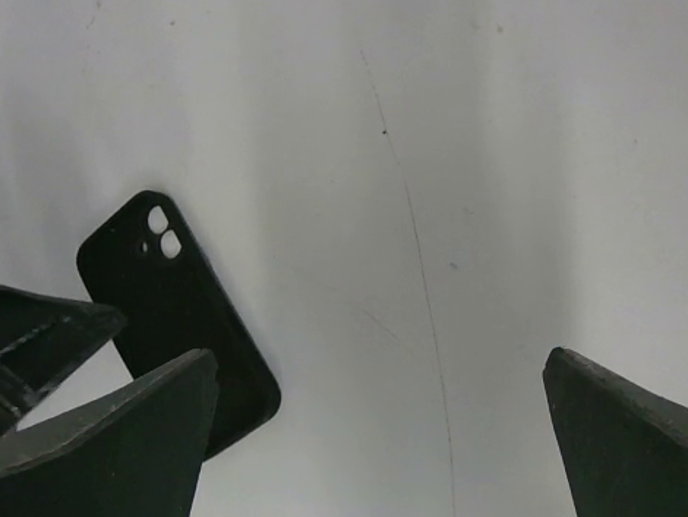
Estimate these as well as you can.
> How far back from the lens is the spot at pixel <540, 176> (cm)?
The depth is 26.4 cm.
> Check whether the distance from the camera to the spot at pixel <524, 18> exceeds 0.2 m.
yes
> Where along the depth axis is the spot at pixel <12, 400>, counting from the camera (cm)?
It's 22.6 cm away.
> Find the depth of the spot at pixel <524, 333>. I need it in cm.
Maybe 26.4 cm.
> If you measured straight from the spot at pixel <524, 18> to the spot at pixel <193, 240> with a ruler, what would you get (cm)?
My estimate is 21.1 cm.
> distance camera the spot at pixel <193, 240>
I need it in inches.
Its depth is about 13.3 in.
